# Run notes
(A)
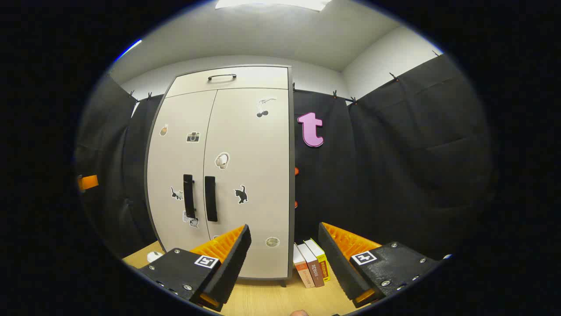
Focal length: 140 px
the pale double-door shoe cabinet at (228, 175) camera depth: 15.8 inches
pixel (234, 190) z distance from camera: 15.7 inches
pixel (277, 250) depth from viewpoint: 15.8 inches
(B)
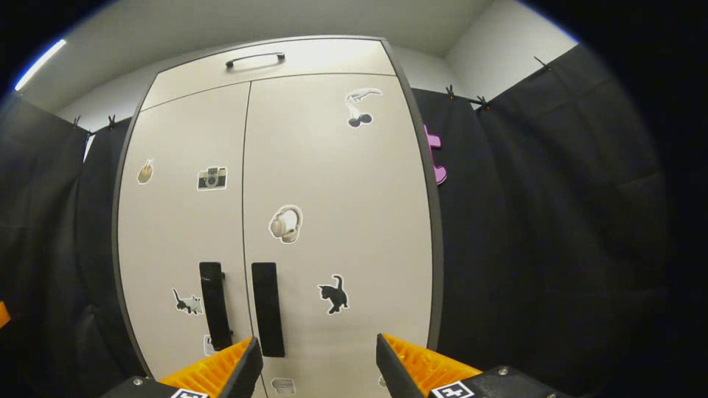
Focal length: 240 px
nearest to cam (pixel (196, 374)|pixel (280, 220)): pixel (196, 374)
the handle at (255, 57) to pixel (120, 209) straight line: 17.8 inches
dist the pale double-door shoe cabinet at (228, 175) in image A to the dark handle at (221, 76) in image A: 19.3 inches
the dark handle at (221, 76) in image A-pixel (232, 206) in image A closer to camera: pixel (232, 206) in image A
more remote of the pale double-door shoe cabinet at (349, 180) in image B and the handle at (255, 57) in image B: the handle
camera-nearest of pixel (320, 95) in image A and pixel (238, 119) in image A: pixel (238, 119) in image A
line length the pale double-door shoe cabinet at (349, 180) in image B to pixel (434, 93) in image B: 42.0 inches
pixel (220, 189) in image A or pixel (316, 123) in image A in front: pixel (220, 189) in image A
